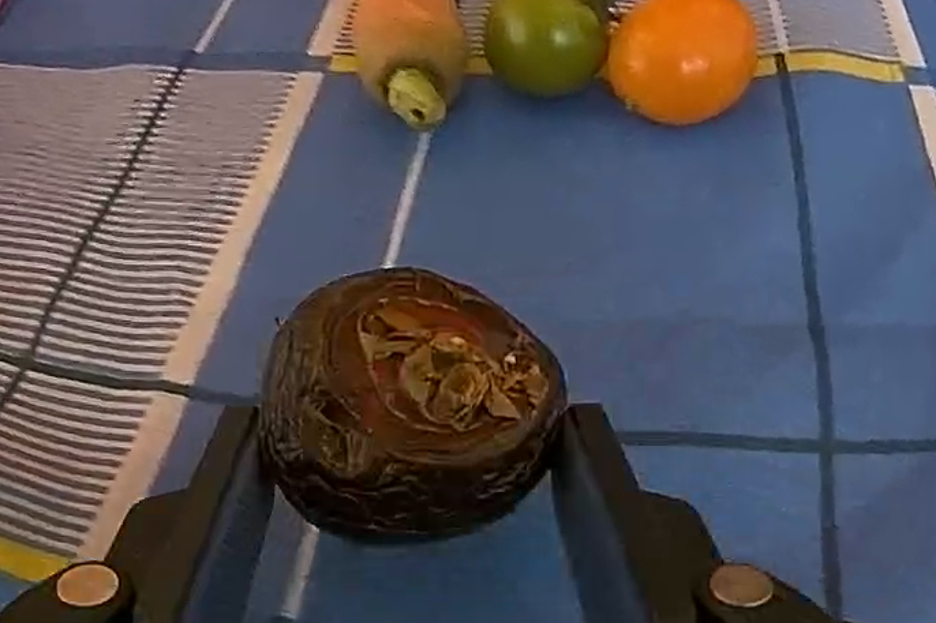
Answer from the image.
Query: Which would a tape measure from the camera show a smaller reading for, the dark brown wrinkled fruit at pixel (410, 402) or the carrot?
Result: the dark brown wrinkled fruit
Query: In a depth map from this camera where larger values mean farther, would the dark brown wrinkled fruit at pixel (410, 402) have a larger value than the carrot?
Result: no
